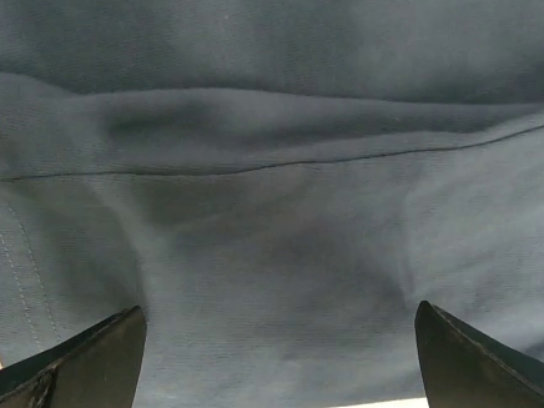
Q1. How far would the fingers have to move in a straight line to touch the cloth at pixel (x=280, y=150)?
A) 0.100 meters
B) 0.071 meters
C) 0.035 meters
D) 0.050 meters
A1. D) 0.050 meters

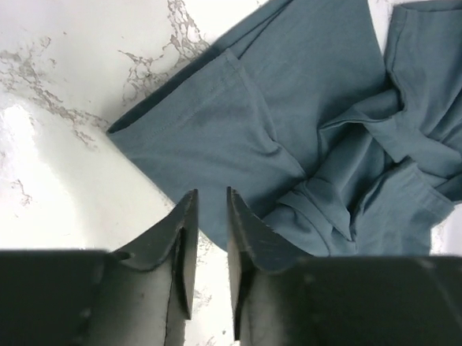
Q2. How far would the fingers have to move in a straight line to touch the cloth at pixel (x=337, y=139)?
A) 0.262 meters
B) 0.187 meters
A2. B) 0.187 meters

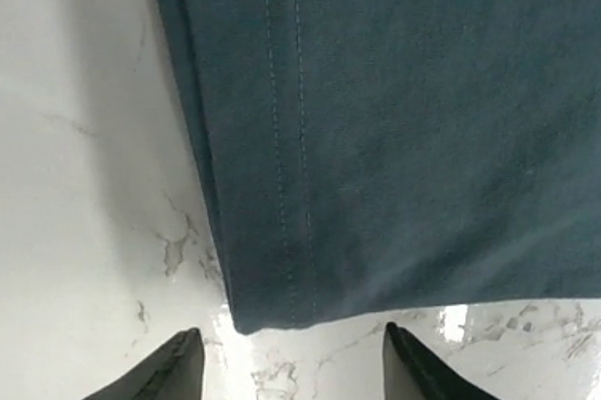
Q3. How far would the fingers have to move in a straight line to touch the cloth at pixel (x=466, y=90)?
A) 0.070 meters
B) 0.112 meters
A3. A) 0.070 meters

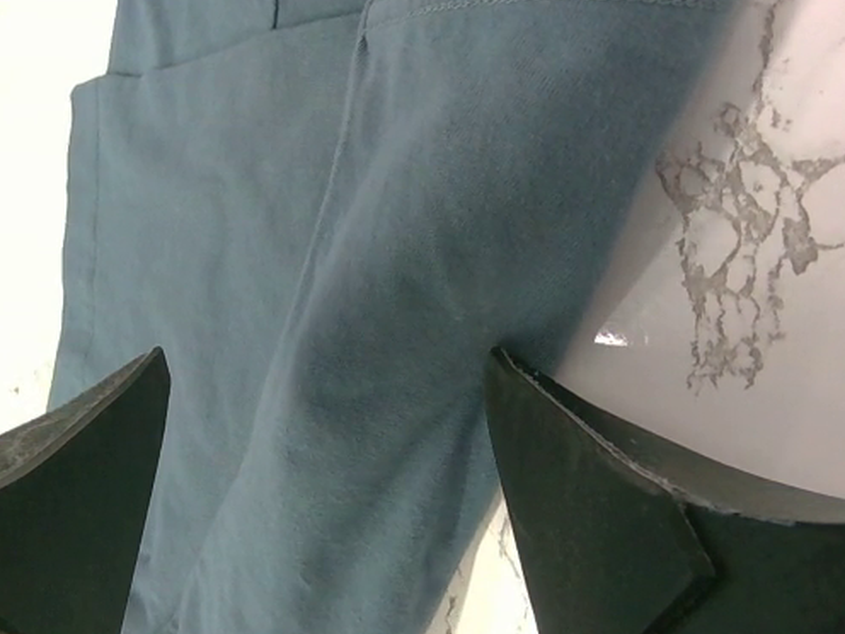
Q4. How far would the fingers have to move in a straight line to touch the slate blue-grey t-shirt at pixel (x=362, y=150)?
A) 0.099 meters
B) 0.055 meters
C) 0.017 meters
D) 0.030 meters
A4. B) 0.055 meters

